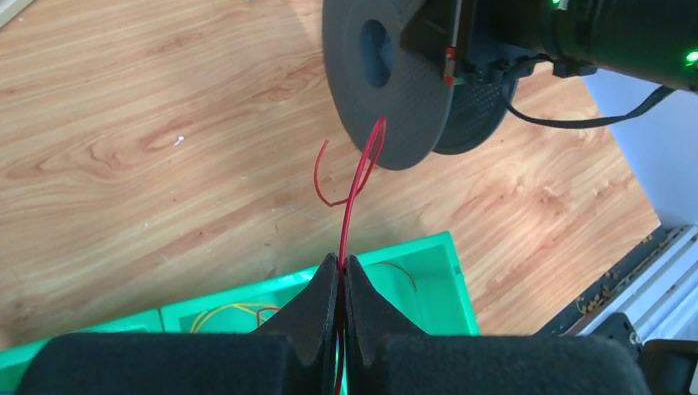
Of the two, point [93, 175] and point [256, 122], the one nearest the camera is point [93, 175].
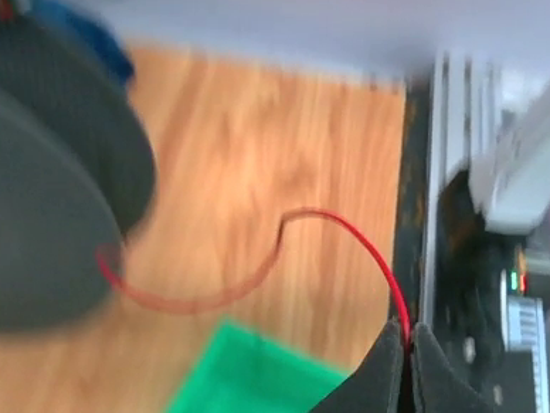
Of the two, point [150, 51] and point [284, 389], the one nearest the camera is point [284, 389].
